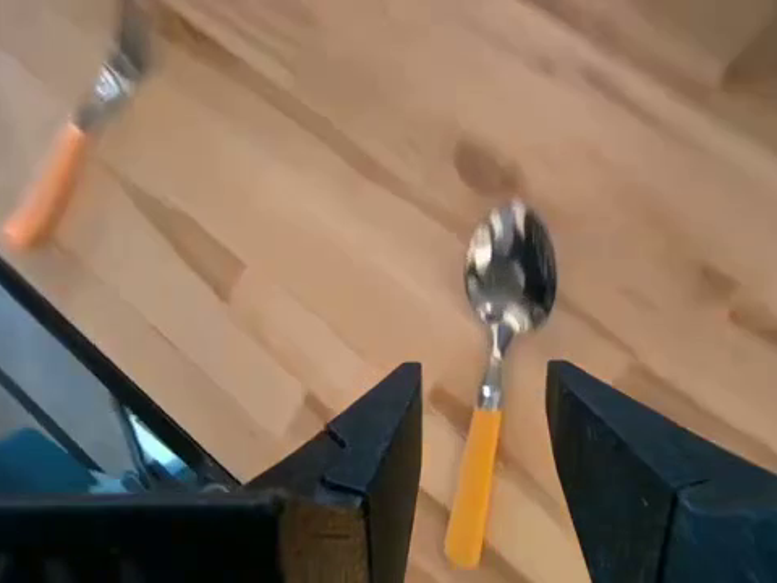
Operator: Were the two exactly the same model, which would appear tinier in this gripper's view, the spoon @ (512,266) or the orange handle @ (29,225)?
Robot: the orange handle
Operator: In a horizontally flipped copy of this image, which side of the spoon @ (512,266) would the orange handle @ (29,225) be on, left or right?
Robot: right
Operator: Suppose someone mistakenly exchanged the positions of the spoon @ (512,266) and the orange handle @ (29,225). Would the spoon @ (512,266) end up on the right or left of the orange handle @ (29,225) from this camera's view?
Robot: left
